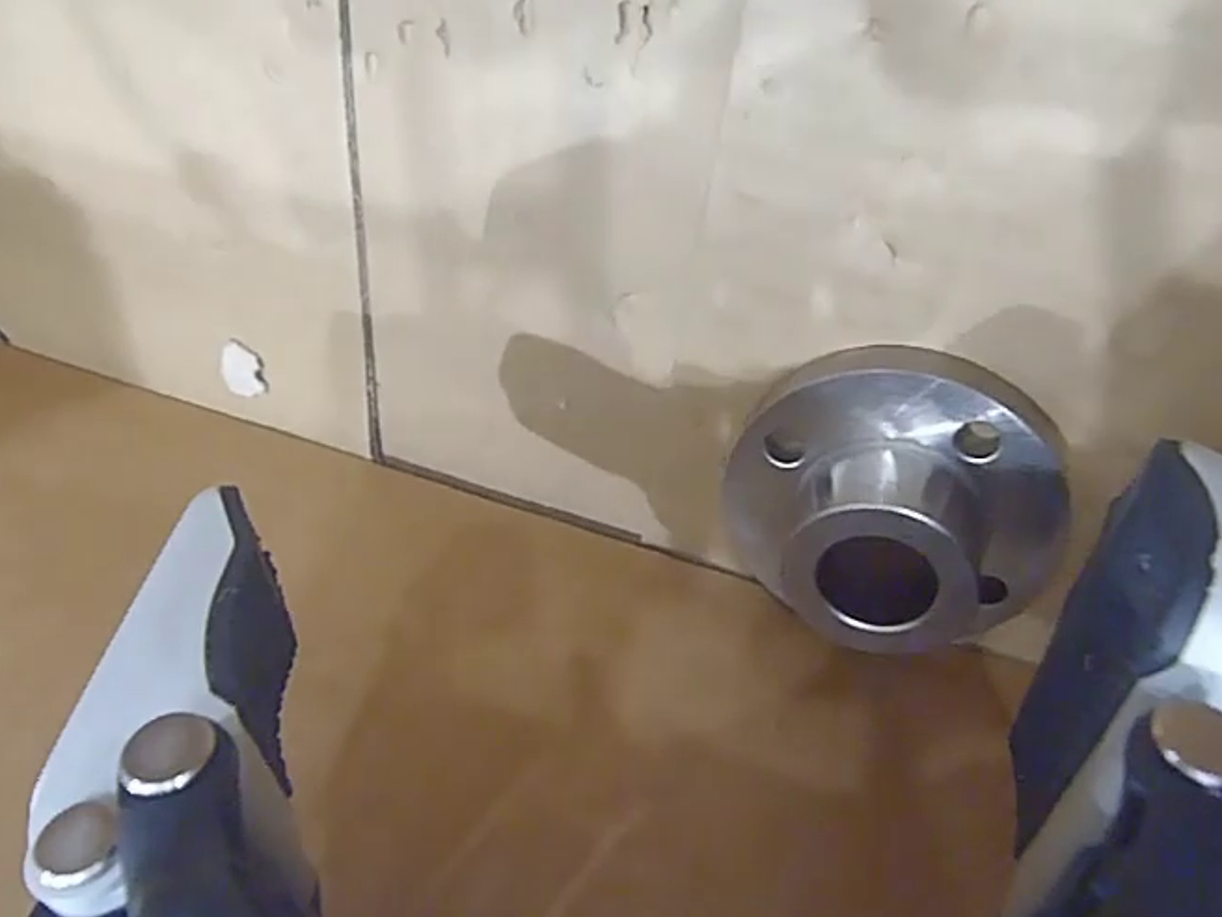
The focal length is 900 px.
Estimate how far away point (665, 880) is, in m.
0.140
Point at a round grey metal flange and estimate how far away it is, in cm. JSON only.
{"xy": [900, 517], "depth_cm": 14.6}
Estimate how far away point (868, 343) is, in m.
0.147
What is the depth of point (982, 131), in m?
0.124
